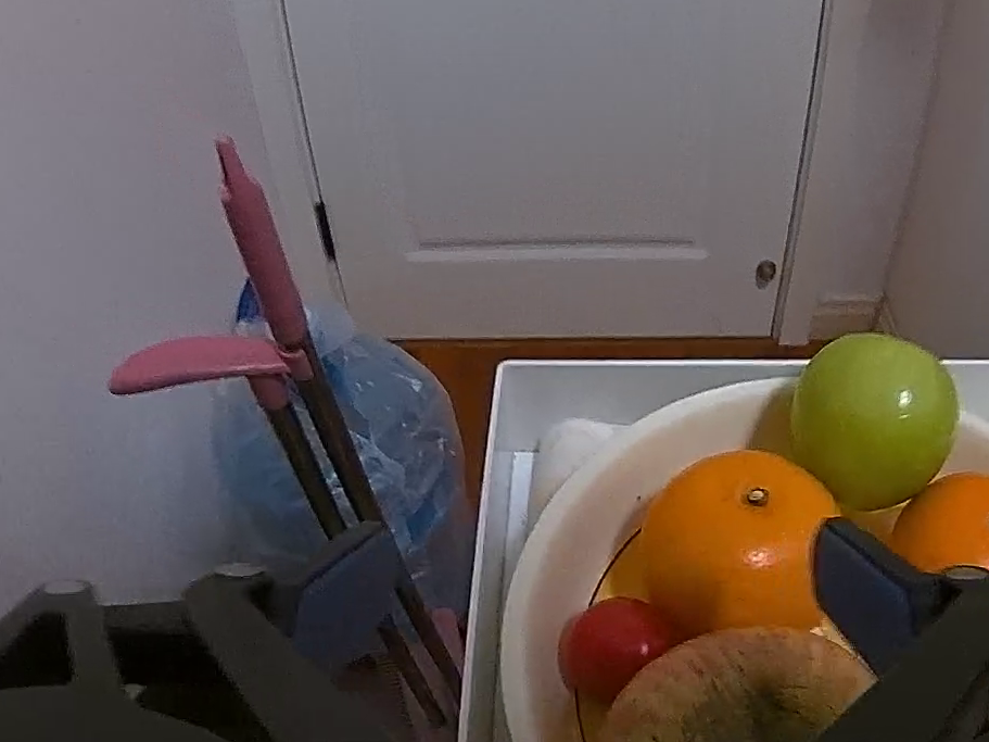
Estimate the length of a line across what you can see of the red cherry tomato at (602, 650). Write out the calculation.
True span ≈ 3.1 cm
Edges: (566, 685), (651, 605)
Span in the image = √((651 − 566)² + (685 − 605)²) = 117 px
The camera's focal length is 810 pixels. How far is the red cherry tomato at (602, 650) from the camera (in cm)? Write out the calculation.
Distance = focal length × true span ÷ span in the image = 810 × 3.1 ÷ 117 = 21.5 cm
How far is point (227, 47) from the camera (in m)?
0.946
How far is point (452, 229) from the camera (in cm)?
124.5
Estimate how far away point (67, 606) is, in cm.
8.1
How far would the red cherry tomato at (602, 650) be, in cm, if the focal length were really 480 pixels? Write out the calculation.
Distance = focal length × true span ÷ span in the image = 480 × 3.1 ÷ 117 = 12.7 cm
